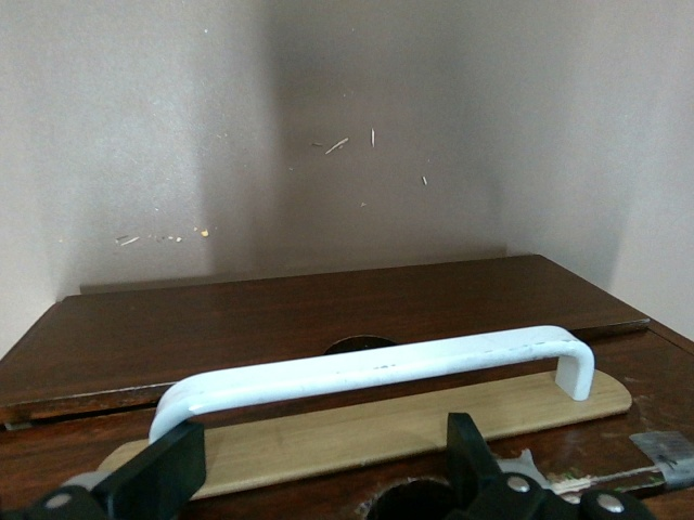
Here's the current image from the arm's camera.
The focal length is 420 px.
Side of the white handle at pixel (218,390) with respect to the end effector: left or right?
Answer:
left
